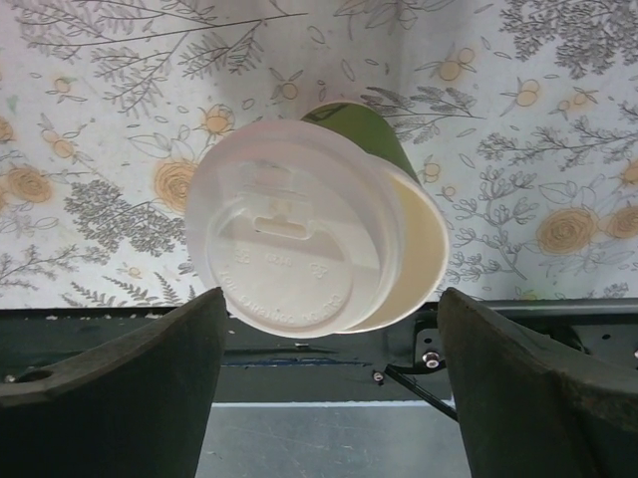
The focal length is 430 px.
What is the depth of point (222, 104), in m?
0.251
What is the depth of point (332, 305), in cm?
16.0
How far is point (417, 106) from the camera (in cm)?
24.9
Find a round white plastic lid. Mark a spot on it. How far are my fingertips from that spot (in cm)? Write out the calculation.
Where the fingertips would meet: pixel (331, 297), depth ≈ 14.9 cm
Round white plastic lid: pixel (296, 224), depth ≈ 14.5 cm
Ahead = object depth - fingertip depth = 14.5 - 14.9 = -0.4 cm
Right of the fingertips ≈ -1.2 cm
Down from the fingertips ≈ -2.5 cm
Total distance = √(ahead² + right² + down²) = √((-0.4)² + (-1.2)² + (-2.5)²) = 2.8 cm
